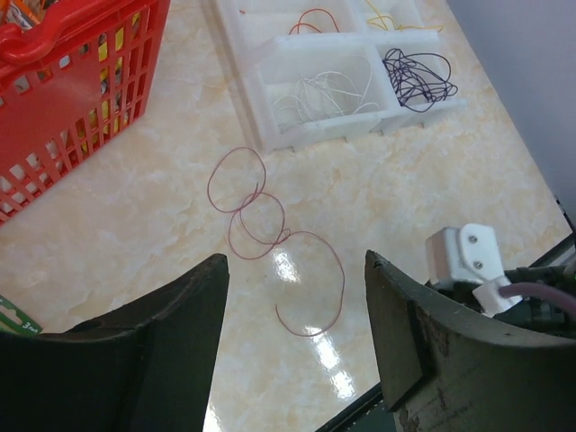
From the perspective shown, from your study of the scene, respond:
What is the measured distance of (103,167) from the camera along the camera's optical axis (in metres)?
0.406

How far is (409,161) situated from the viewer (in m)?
0.570

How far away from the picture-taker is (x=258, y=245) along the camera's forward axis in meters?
0.448

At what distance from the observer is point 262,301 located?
1.419ft

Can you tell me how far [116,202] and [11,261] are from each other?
0.114 m

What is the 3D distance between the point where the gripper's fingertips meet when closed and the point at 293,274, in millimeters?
311

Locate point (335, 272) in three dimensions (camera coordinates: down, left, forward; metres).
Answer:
(0.075, -0.058, 0.476)

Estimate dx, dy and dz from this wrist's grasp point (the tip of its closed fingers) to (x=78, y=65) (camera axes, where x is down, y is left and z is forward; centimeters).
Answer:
(-12.5, 15.1, 9.4)

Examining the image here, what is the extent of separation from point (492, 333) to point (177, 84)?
482 mm

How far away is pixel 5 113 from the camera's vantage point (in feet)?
0.731

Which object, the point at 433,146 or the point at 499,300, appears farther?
the point at 433,146

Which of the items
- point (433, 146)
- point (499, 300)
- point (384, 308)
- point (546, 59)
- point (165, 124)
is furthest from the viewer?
point (546, 59)

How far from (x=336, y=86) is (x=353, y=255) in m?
0.257

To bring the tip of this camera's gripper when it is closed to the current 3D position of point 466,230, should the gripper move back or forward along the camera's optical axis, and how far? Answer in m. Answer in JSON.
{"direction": "forward", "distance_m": 0.105}

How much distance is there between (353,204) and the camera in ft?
1.681

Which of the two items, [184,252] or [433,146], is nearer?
[184,252]

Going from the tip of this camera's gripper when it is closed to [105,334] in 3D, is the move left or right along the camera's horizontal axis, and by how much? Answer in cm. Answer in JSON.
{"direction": "left", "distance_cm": 3.6}

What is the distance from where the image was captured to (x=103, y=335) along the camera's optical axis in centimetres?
6.4

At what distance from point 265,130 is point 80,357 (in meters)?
0.422

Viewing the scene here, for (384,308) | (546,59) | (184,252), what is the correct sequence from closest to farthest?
(384,308) → (184,252) → (546,59)

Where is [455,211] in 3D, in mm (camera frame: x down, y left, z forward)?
(-9, -270, 579)

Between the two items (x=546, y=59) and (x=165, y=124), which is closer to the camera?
(x=165, y=124)

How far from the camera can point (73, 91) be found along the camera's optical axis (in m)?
0.264

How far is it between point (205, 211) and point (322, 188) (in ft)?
0.549

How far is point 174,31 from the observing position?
479 millimetres

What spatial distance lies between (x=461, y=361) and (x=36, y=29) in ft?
0.783

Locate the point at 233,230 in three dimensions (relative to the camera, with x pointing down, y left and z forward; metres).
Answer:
(0.018, 0.074, 0.442)
